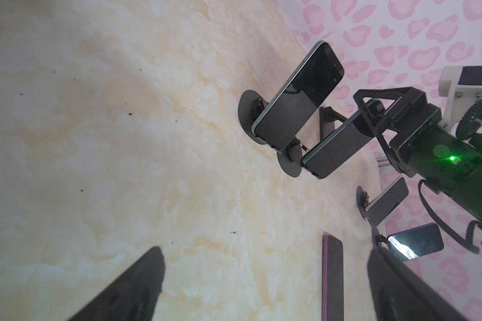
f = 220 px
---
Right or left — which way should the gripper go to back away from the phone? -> left
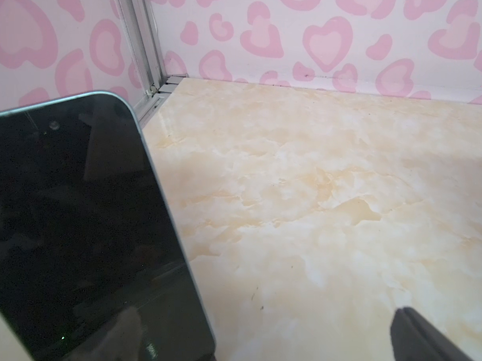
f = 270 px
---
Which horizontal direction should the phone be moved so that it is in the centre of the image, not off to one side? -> right
